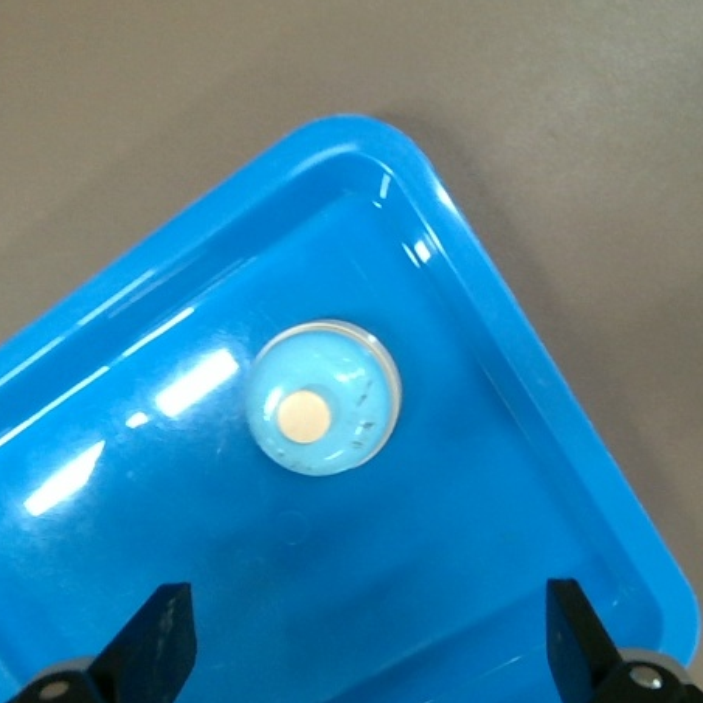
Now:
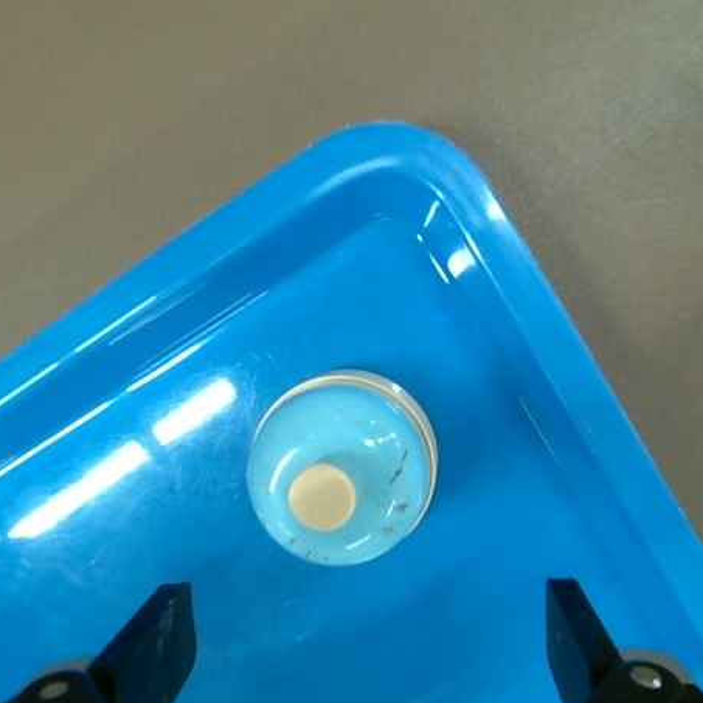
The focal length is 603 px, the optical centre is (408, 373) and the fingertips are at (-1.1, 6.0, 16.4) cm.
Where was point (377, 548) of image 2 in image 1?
[350, 460]
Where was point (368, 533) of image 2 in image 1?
[342, 446]
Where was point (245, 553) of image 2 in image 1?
[244, 487]
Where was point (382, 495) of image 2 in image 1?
[352, 415]
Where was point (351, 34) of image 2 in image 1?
[320, 38]
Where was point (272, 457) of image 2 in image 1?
[264, 387]
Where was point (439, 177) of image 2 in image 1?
[391, 160]
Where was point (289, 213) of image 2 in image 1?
[270, 191]
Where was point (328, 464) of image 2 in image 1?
[308, 391]
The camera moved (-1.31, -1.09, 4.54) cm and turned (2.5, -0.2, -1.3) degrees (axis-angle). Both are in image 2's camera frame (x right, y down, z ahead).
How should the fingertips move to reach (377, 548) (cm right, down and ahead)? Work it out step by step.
In image 1: (350, 460)
Lens distortion: small
Corrected for the turn = (350, 460) rotated by (-2.5, 0.2, 1.3) degrees = (349, 486)
Shift in y = 486 - 548 = -62 px
Pixels from centre = 486 - 373 = 113 px
Depth = (focal length * move down - pixels from centre * move ahead) / shift = (603 * (-1.09) - 113 * 4.54) / (-62) = (-657.27 - 513.02) / (-62) = -1170.29 / (-62) = 18.9 cm
Right of the camera = (x - centre x) * depth / focal length = (377 - 408) * 18.9 / 603 = -1.0 cm
Down from the camera = (y - centre y) * depth / focal length = (548 - 373) * 18.9 / 603 = 5.5 cm
From the fingertips = (right, down, depth) - fingertips = (-1.0, 5.5, 18.9) - (-1.1, 6.0, 16.4) = (0.1, -0.5, 2.5) cm
If I closed now, would that point be between the fingertips? no
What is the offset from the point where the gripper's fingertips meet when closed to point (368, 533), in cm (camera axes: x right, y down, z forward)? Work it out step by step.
In image 1: (342, 446)
Lens distortion: small
Corrected for the turn = (342, 446) rotated by (-2.5, 0.2, 1.3) degrees = (342, 471)
Shift in y = 471 - 533 = -62 px
Pixels from centre = 471 - 373 = 98 px
Depth = (focal length * move down - pixels from centre * move ahead) / shift = (603 * (-1.09) - 98 * 4.54) / (-62) = (-657.27 - 444.92) / (-62) = -1102.19 / (-62) = 17.8 cm
Right of the camera = (x - centre x) * depth / focal length = (368 - 408) * 17.8 / 603 = -1.2 cm
Down from the camera = (y - centre y) * depth / focal length = (533 - 373) * 17.8 / 603 = 4.7 cm
From the fingertips = (right, down, depth) - fingertips = (-1.2, 4.7, 17.8) - (-1.1, 6.0, 16.4) = (-0.1, -1.3, 1.4) cm
If I closed now, would that point be between the fingertips? maybe
